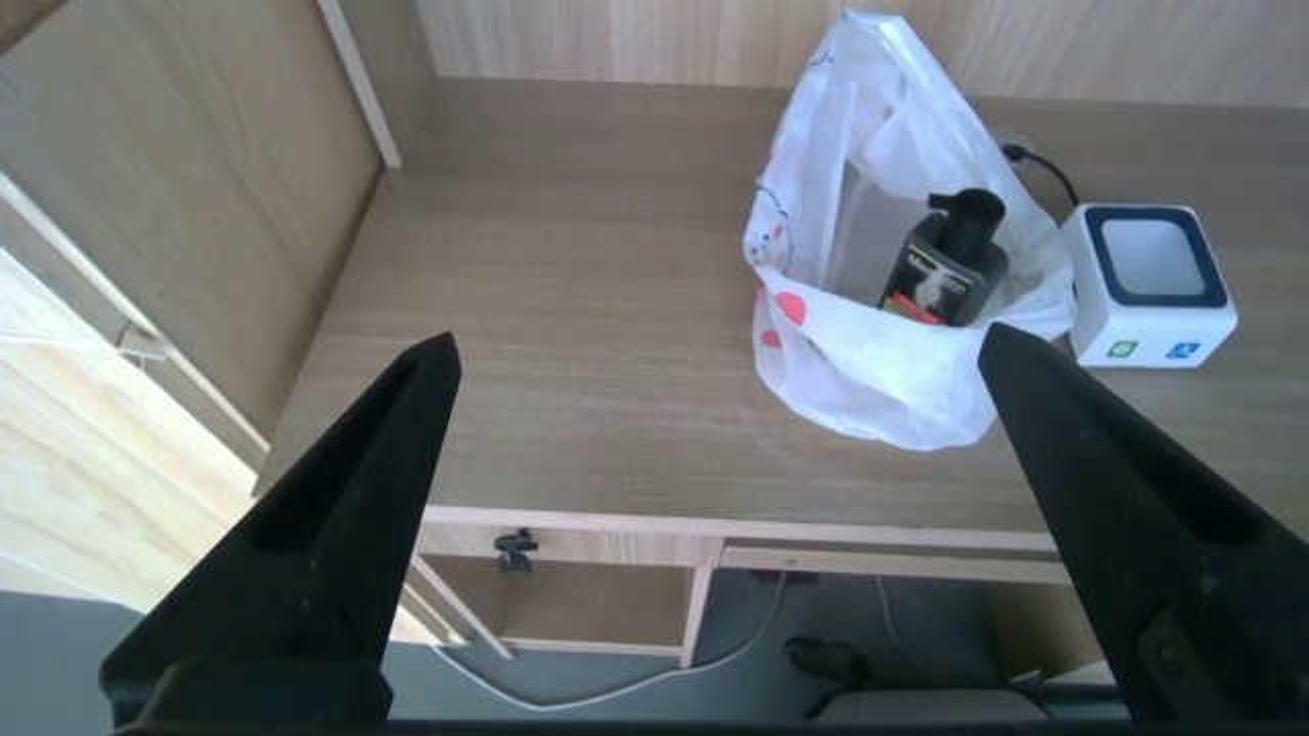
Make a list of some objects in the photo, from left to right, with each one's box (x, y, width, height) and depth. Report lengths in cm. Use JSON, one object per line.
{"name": "small black clamp", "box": [495, 527, 45, 47], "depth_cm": 48.3}
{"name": "white plastic bag", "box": [744, 10, 330, 440], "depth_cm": 57.6}
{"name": "black pump bottle", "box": [882, 188, 126, 139], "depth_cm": 43.0}
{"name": "white square device", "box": [1062, 204, 175, 164], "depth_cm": 47.2}

